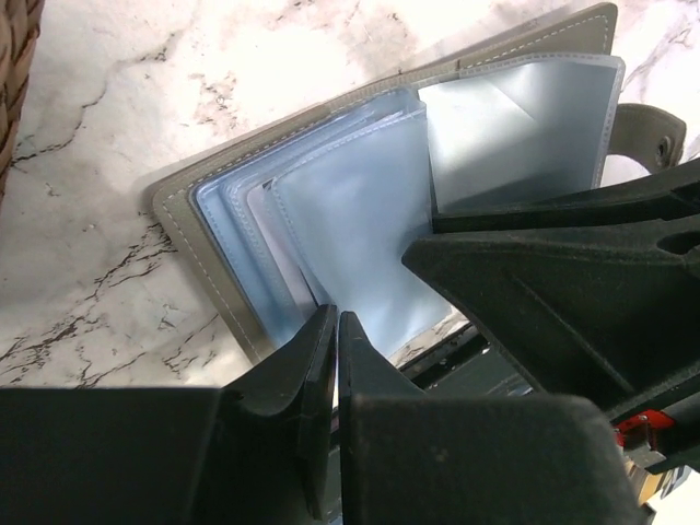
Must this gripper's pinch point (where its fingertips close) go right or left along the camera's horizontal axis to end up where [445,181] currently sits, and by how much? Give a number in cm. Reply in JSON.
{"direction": "right", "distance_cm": 3.9}

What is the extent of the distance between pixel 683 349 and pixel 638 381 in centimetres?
1.5

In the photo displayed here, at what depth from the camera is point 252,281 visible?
140 millimetres

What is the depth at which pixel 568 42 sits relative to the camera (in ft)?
0.503

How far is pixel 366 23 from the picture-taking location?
0.124 m

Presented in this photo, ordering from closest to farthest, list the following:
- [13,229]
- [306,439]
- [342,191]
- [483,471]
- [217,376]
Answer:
1. [483,471]
2. [306,439]
3. [13,229]
4. [342,191]
5. [217,376]

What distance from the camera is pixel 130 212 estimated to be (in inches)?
4.66

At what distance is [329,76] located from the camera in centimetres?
12.6

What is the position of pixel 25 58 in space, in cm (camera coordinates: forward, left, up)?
(9.2, 7.1, 4.5)

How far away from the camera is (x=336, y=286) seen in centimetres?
15.2

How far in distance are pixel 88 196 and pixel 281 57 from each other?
64 mm

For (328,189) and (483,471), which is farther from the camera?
(328,189)

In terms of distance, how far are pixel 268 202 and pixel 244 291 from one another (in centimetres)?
3.2

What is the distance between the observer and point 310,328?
121 millimetres

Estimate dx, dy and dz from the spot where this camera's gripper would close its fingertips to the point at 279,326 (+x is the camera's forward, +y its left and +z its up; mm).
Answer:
(5, 20, -2)

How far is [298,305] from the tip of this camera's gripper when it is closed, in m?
0.014

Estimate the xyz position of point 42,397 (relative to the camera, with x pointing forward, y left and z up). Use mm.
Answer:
(33, 24, -10)

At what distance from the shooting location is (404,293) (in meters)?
0.170

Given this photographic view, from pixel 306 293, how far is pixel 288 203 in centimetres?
3.5

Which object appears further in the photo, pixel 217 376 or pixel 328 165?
pixel 217 376

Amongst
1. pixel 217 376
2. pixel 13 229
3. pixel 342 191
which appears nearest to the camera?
pixel 13 229

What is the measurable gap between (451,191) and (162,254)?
3.90 inches

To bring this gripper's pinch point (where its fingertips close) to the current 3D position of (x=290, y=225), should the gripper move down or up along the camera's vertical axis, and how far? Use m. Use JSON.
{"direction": "up", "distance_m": 0.032}

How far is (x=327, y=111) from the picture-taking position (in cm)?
13.1

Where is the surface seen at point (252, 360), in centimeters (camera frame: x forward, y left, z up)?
(15.9, 3.7, -3.4)

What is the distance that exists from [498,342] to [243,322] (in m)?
0.087
